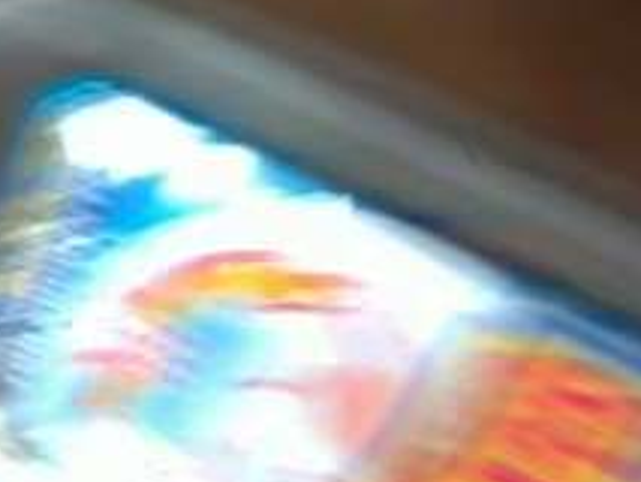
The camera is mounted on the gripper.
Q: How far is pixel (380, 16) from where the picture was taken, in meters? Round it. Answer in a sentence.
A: Pixel (380, 16) lies at roughly 0.22 m from the camera.
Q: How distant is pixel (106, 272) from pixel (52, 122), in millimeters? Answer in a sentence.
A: The segment joining pixel (52, 122) and pixel (106, 272) has a length of 35 mm.
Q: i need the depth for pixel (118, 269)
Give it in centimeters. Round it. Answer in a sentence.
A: Relative to the camera, pixel (118, 269) sits at a depth of 21 cm.
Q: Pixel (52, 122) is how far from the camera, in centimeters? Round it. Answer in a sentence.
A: The z-distance from the camera to pixel (52, 122) is 21 cm.
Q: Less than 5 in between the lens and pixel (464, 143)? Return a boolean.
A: false
